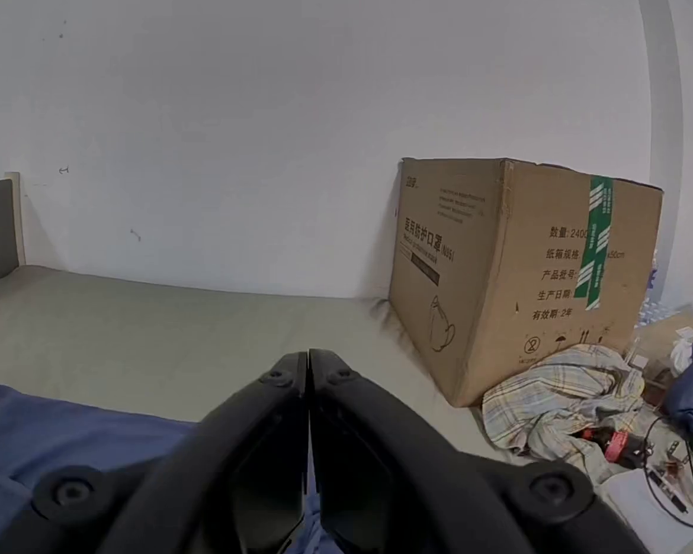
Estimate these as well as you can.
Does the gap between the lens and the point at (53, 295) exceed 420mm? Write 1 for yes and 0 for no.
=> 1
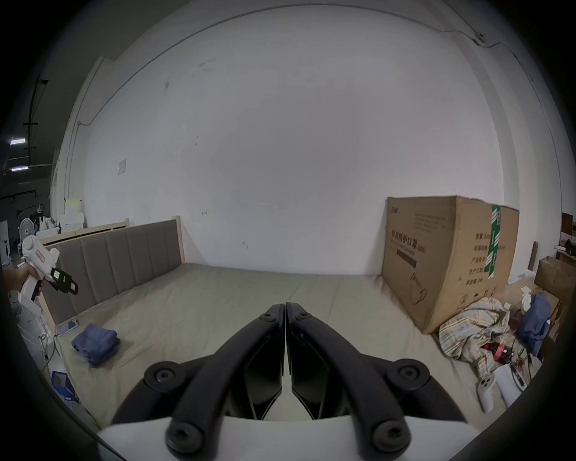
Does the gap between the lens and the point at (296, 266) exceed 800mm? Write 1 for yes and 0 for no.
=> 1
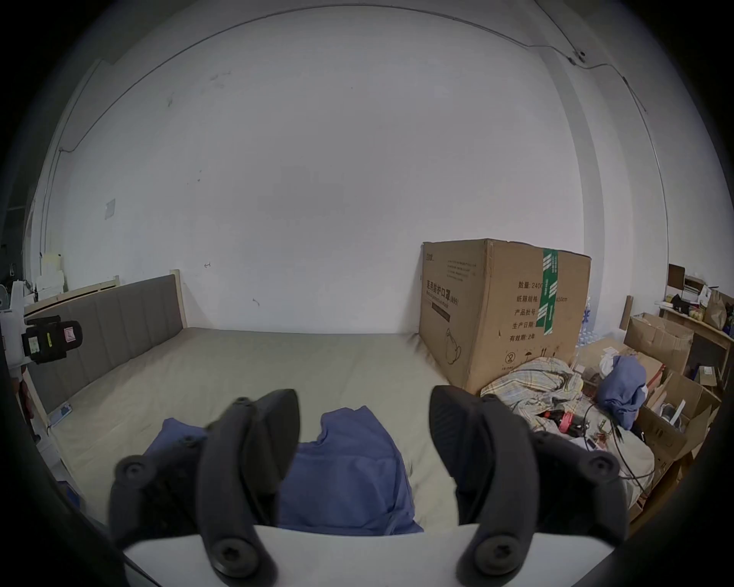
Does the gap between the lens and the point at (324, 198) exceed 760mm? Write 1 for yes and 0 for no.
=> 1
